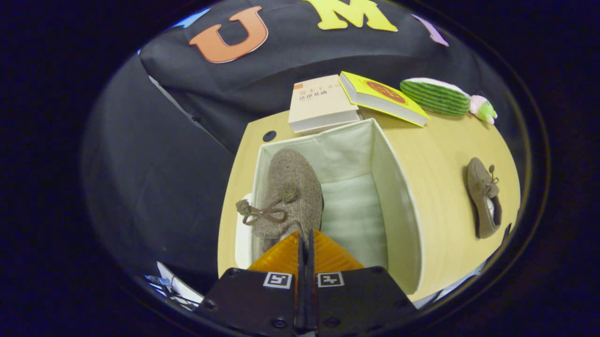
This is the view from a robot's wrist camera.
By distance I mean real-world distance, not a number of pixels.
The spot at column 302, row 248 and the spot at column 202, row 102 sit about 82.5 cm from each other.
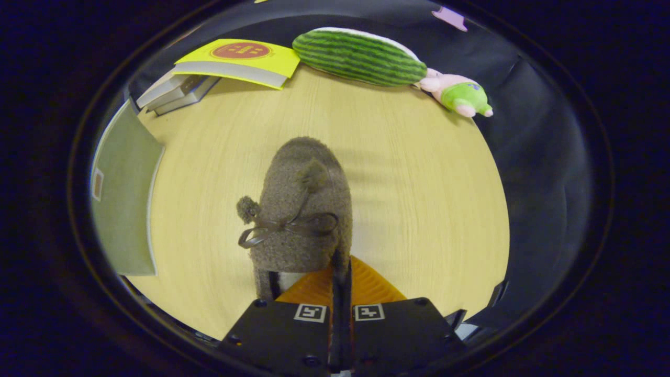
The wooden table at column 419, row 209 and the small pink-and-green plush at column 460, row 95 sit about 29.3 cm from each other.
